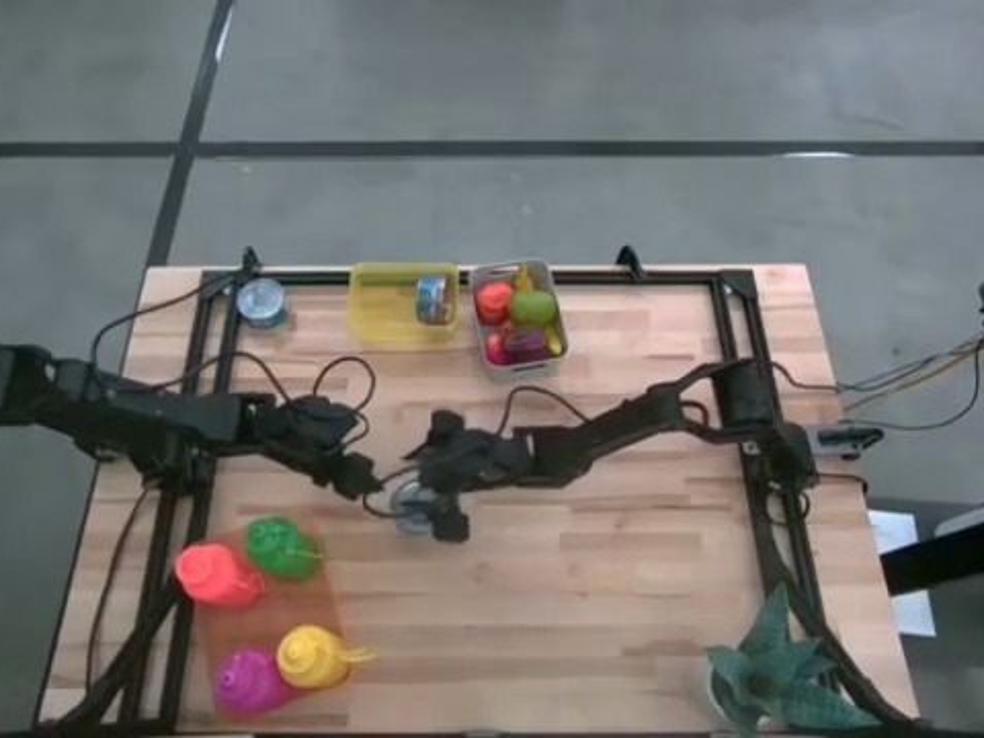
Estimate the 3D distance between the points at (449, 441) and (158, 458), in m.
0.401
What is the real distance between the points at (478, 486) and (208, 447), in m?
0.360
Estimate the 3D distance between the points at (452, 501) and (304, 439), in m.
0.235
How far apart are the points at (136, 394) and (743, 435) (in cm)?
68.5
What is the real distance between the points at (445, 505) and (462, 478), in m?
0.064
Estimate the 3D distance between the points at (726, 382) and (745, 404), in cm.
3.3
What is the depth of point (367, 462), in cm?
87.7
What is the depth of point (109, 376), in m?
0.734
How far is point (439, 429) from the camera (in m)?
0.946
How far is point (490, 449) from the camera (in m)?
0.816
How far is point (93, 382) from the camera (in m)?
0.718
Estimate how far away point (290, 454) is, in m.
0.882
